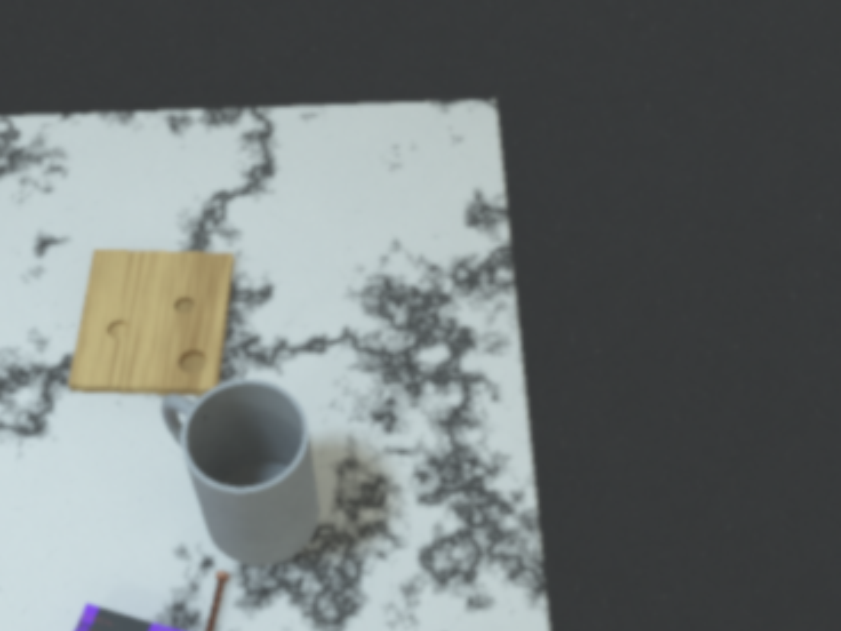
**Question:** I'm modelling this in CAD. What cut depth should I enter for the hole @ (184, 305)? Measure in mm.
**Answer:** 7mm

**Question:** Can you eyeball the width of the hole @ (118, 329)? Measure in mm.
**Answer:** 16mm

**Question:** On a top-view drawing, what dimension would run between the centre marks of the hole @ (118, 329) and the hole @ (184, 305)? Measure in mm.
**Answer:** 50mm

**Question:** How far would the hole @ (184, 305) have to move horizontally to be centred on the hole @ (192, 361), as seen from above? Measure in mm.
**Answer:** 49mm

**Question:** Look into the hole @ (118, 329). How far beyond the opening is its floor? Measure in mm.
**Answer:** 6mm

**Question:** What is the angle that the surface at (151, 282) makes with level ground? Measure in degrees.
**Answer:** 0 degrees

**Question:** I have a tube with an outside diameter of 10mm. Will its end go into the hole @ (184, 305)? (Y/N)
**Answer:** Y

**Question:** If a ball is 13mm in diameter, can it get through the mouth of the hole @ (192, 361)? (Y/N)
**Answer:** Y

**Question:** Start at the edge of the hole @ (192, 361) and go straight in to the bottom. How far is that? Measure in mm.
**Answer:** 8mm

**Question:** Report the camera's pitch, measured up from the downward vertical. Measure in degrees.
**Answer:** 32 degrees

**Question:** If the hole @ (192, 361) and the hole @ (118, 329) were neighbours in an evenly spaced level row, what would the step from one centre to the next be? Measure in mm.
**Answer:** 62mm

